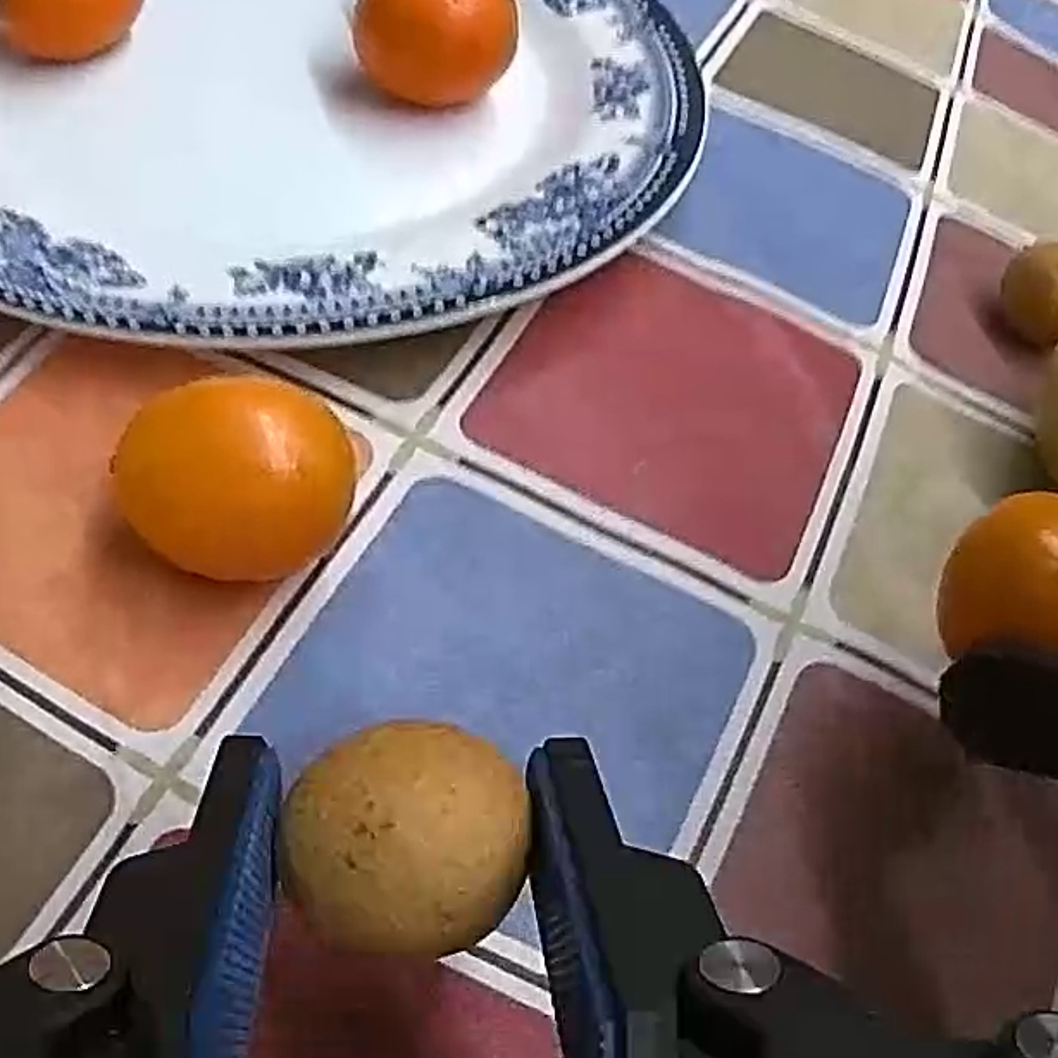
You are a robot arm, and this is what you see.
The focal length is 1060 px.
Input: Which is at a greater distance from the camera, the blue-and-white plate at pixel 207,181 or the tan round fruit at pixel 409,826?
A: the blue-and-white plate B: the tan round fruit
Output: A: the blue-and-white plate
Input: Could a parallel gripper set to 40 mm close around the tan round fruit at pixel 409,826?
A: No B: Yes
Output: B: Yes
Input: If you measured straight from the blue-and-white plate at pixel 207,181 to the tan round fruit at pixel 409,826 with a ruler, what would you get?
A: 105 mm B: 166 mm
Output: B: 166 mm
